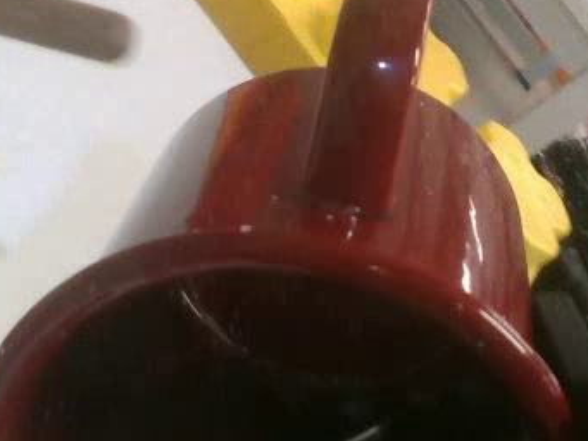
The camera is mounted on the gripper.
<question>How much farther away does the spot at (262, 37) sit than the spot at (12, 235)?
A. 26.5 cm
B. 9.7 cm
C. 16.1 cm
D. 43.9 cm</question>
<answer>D.</answer>
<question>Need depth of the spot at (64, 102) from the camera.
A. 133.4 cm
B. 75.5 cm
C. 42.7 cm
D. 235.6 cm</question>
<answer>C.</answer>
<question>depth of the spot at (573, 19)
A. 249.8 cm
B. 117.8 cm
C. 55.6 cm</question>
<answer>B.</answer>
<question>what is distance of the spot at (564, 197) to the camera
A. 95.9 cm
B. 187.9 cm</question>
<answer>B.</answer>
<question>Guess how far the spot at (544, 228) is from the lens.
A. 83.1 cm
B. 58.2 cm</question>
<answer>A.</answer>
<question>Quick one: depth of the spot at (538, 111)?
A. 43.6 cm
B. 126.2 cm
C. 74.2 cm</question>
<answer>B.</answer>
